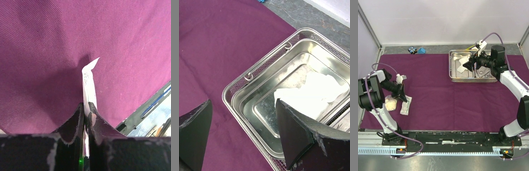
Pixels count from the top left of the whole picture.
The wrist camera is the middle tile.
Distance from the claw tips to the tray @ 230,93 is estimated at 17 cm.
